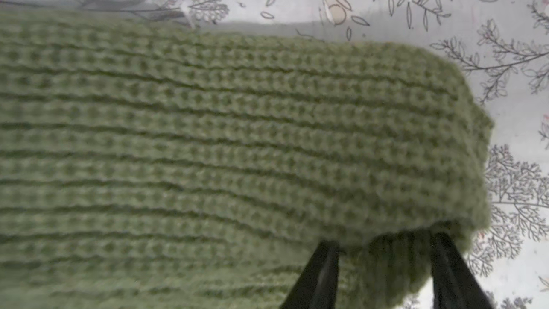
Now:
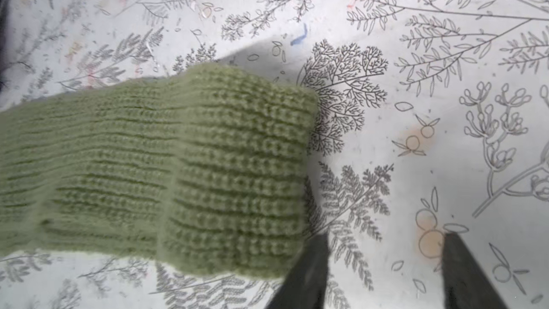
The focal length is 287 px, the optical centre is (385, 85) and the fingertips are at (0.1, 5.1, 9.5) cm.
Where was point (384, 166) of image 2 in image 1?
[524, 298]
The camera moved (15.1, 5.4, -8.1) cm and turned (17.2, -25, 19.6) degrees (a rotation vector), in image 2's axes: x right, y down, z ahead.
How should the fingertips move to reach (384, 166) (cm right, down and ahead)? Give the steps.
Match in image 1: (524, 298)
Lens distortion: small
Corrected for the turn = (524, 298) rotated by (-17.2, 25, -19.6) degrees = (1095, 547)
Shift in x = 1095 - 384 = 711 px
Pixels from centre = 1095 - 385 = 710 px
Depth = (focal length × move right - pixels from centre × move ahead) / shift = (287 × 15.1 - 710 × (-8.1)) / 711 = (4333.7 - (-5751)) / 711 = 10084.7 / 711 = 14.2 cm
Right of the camera ≈ 0.0 cm
Down from the camera ≈ 3.7 cm
From the fingertips = (right, down, depth) - fingertips = (0.0, 3.7, 14.2) - (0.1, 5.1, 9.5) = (-0.1, -1.4, 4.7) cm
Is that point where the fingertips would close? no
